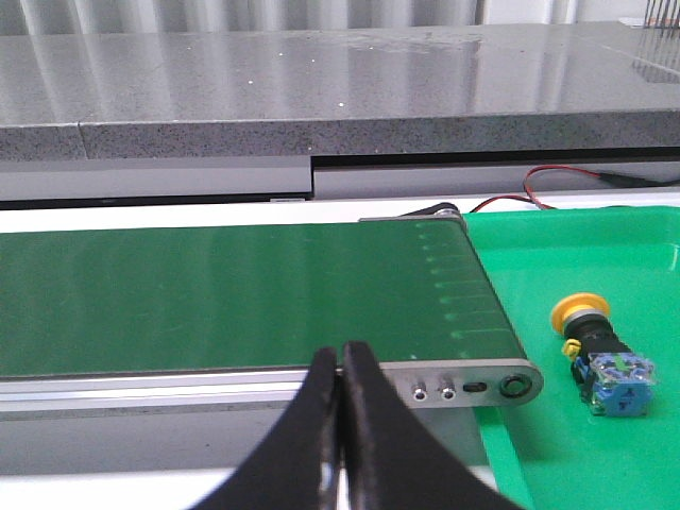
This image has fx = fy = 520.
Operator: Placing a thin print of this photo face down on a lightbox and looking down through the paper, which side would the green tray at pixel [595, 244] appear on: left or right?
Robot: left
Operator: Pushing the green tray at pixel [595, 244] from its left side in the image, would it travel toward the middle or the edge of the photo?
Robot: the edge
